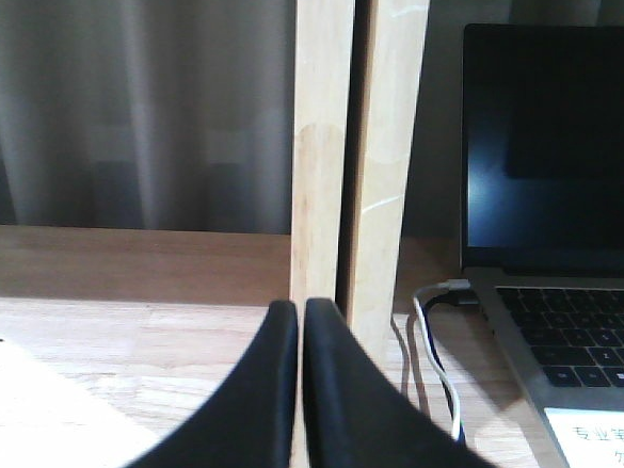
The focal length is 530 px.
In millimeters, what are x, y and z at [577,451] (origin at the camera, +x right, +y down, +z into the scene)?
(137, 112, 284)

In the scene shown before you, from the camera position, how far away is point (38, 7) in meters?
0.52

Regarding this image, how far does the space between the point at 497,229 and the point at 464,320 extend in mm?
83

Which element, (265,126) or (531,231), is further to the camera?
(265,126)

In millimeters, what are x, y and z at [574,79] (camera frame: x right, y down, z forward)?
(219, -130, 441)

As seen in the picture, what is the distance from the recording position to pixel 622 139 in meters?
0.44

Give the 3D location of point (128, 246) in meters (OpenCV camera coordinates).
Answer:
(-0.184, 0.013, 0.527)

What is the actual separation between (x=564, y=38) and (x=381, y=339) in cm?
34.9

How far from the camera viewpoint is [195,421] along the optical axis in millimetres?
68

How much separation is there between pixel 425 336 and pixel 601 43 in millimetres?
283

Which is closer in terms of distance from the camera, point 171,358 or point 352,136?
point 352,136

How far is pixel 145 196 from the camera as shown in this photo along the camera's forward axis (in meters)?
0.61

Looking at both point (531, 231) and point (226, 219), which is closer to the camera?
point (531, 231)

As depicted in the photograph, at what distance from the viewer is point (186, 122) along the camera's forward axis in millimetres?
585

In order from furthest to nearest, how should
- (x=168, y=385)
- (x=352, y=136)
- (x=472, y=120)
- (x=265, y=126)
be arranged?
(x=265, y=126)
(x=472, y=120)
(x=168, y=385)
(x=352, y=136)

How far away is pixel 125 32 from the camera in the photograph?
54.0 cm

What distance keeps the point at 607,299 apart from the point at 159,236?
1.377ft

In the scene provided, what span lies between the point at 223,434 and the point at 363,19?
0.14 m

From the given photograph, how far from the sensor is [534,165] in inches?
17.71

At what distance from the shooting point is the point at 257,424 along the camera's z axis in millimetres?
67

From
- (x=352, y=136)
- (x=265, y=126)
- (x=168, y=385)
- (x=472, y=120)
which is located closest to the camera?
(x=352, y=136)

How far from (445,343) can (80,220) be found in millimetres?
445

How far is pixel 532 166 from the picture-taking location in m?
0.45
